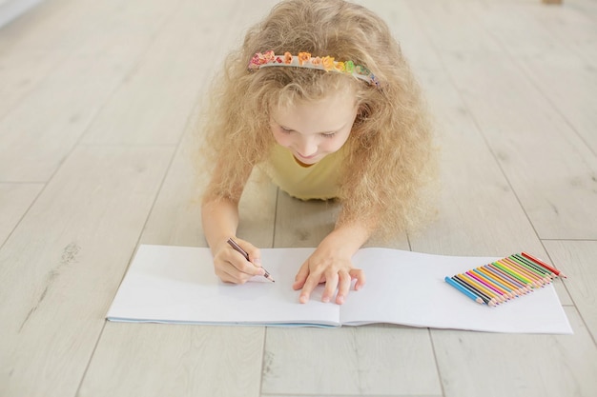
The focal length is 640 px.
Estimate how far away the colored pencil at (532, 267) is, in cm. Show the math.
Opposite edges: (510, 255), (554, 278)
Real span across the view ≈ 9.2 cm
Span in the image = √((554 - 510)² + (278 - 255)²) = 50 px
Distance = focal length × real span / span in the image = 640 × 9.2 / 50 = 117.8 cm
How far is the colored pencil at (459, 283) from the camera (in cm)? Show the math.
Opposite edges: (451, 276), (491, 305)
Real span across the view ≈ 8.7 cm
Span in the image = √((491 - 451)² + (305 - 276)²) = 49 px
Distance = focal length × real span / span in the image = 640 × 8.7 / 49 = 113.6 cm
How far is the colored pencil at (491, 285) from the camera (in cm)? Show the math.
Opposite edges: (467, 271), (511, 297)
Real span across the view ≈ 9.1 cm
Span in the image = √((511 - 467)² + (297 - 271)²) = 51 px
Distance = focal length × real span / span in the image = 640 × 9.1 / 51 = 114.2 cm
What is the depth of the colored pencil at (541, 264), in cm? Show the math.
Opposite edges: (522, 252), (565, 278)
Real span across the view ≈ 9.5 cm
Span in the image = √((565 - 522)² + (278 - 252)²) = 50 px
Distance = focal length × real span / span in the image = 640 × 9.5 / 50 = 121.6 cm
